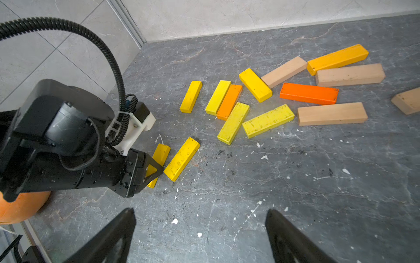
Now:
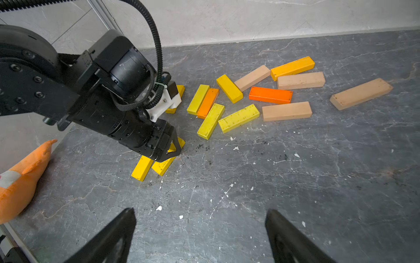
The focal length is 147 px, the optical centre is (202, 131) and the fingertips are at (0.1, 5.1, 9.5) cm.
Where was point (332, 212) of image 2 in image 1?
[402, 253]
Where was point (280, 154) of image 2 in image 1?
[322, 168]
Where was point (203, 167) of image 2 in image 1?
[225, 178]
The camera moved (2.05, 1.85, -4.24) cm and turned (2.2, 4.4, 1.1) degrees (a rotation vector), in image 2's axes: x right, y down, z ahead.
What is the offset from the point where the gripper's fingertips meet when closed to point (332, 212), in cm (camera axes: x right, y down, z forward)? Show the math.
Match in image 1: (402, 253)
Lens distortion: small
Corrected for the turn = (402, 253) rotated by (-2.2, -4.4, -1.1) degrees = (380, 247)
Disparity in x = 380 − 332 = 48 px
Pixels from centre = 380 − 202 = 178 px
Depth = (focal length × move right − pixels from centre × move ahead) / disparity = (147 × 2.05 − 178 × (-4.24)) / 48 = (301.35 − (-754.72)) / 48 = 1056.07 / 48 = 22.0 cm
Right of the camera ≈ 19.5 cm
Down from the camera ≈ 11.2 cm
Offset = (right, down, depth) − fingertips = (19.5, 11.2, 22.0) − (0.1, 5.1, 9.5) = (19.4, 6.1, 12.5) cm
Between the fingers? no
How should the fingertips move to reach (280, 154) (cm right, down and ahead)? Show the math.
Match in image 1: (322, 168)
Lens distortion: small
Corrected for the turn = (322, 168) rotated by (-2.2, -4.4, -1.1) degrees = (306, 170)
Disparity in x = 306 − 280 = 26 px
Pixels from centre = 306 − 202 = 104 px
Depth = (focal length × move right − pixels from centre × move ahead) / disparity = (147 × 2.05 − 104 × (-4.24)) / 26 = (301.35 − (-440.96)) / 26 = 742.31 / 26 = 28.6 cm
Right of the camera ≈ 15.3 cm
Down from the camera ≈ 4.1 cm
Offset = (right, down, depth) − fingertips = (15.3, 4.1, 28.6) − (0.1, 5.1, 9.5) = (15.2, -1.0, 19.1) cm
Between the fingers? no
